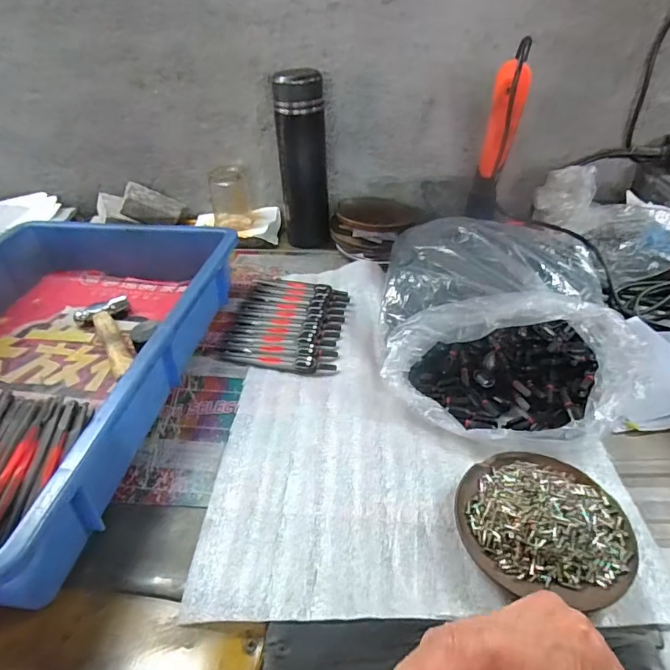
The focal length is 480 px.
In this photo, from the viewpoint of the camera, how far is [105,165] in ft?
2.402

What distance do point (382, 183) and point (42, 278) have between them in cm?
48.2

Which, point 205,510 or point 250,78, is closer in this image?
point 205,510

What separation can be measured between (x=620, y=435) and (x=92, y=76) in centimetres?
79.1

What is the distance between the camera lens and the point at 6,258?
574 millimetres

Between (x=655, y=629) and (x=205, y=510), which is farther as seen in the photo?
(x=205, y=510)

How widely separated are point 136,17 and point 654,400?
2.434ft

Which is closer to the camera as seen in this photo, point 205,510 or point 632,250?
point 205,510

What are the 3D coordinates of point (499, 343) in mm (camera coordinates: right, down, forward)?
(156, 8, 451)

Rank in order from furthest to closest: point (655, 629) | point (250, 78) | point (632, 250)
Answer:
1. point (250, 78)
2. point (632, 250)
3. point (655, 629)

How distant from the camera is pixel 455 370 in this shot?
45.0 centimetres

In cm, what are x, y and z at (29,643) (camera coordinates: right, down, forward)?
(-18.6, 18.8, 29.0)

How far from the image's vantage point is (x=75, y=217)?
2.475ft

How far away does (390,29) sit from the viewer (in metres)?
0.596

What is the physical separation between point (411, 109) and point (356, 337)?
1.139 ft

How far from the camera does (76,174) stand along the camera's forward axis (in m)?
0.732

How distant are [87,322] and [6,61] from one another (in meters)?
0.414

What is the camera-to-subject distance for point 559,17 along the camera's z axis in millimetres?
577

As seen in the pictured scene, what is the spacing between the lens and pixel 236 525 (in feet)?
1.129

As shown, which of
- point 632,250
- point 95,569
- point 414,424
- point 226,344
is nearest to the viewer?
point 95,569

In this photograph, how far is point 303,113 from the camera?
1.982 ft

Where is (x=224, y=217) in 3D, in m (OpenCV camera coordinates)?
(-0.165, -0.175, 0.710)

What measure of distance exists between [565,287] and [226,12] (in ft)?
1.749
